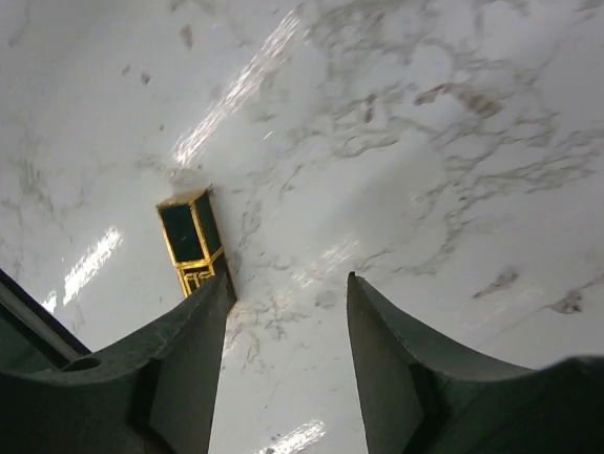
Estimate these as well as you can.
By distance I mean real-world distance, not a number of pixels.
Prompt: Judging from the image, how far is pixel (46, 182) from pixel (494, 37)? Round it. Tell me briefly.
Response: Around 27 centimetres, point to point.

Prompt: Range to pixel (5, 111)? Round it. Answer in a sentence.
Response: Pixel (5, 111) sits about 24 centimetres away.

Prompt: Checking: how far is pixel (275, 14) from my camera right now? Round it. Tell me briefly.
Response: 20 centimetres, roughly.

Prompt: Please report the distance between the lens and pixel (132, 241). Round it. Answer in a sentence.
Response: It's about 26 centimetres away.

Prompt: What is the depth value of pixel (46, 182)? Round it. Tell me briefly.
Response: Roughly 26 centimetres from the viewpoint.

Prompt: What is the distance between the camera and pixel (359, 91)? Round it. Answer in a sentence.
Response: It's roughly 21 centimetres from the lens.

